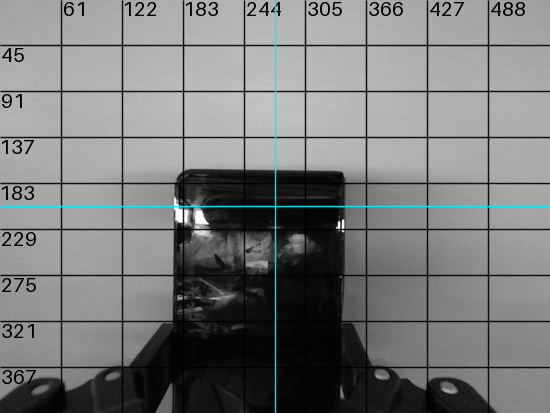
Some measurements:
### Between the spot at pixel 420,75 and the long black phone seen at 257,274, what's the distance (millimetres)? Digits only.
137

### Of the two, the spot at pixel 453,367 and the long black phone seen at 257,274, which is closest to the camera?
long black phone seen at 257,274

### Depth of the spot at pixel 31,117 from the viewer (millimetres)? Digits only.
188

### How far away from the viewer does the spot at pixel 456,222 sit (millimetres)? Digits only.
192

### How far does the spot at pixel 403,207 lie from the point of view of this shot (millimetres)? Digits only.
192

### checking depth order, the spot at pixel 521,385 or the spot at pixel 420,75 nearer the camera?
spot at pixel 420,75

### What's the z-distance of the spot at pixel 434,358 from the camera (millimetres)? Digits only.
210

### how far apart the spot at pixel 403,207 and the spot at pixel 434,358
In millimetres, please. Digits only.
101

